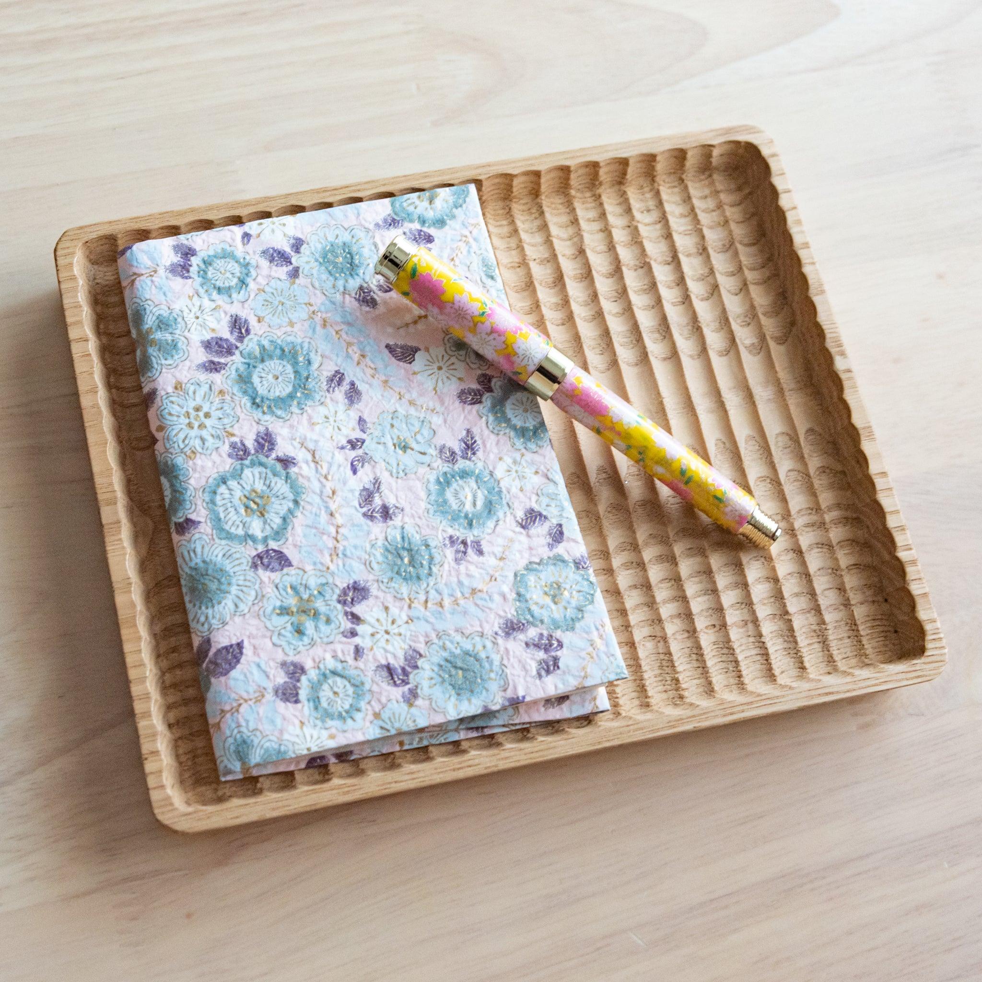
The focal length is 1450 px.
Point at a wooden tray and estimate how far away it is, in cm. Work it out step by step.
Location: (667, 580)
Edge pixels: (110, 539), (866, 422)
Span in the image = sqrt((866 - 110)^2 + (539 - 422)^2) = 765 px
Physical span ≈ 21.8 cm
Depth = focal length * physical span / span in the image = 1450 * 21.8 / 765 = 41.3 cm
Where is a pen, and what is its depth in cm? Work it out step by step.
Location: (566, 386)
Edge pixels: (384, 251), (776, 539)
Span in the image = sqrt((776 - 384)^2 + (539 - 251)^2) = 486 px
Physical span ≈ 13.5 cm
Depth = focal length * physical span / span in the image = 1450 * 13.5 / 486 = 40.3 cm
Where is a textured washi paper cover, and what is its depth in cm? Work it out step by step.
Location: (355, 495)
Edge pixels: (241, 225), (458, 735)
Span in the image = sqrt((458 - 241)^2 + (735 - 225)^2) = 554 px
Physical span ≈ 14.9 cm
Depth = focal length * physical span / span in the image = 1450 * 14.9 / 554 = 39.0 cm
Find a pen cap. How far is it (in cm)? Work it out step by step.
Location: (467, 312)
Edge pixels: (385, 248), (560, 379)
Span in the image = sqrt((560 - 385)^2 + (379 - 248)^2) = 219 px
Physical span ≈ 6.0 cm
Depth = focal length * physical span / span in the image = 1450 * 6.0 / 219 = 39.7 cm
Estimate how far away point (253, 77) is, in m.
0.451
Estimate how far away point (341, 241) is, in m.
0.408
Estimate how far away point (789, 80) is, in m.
0.472
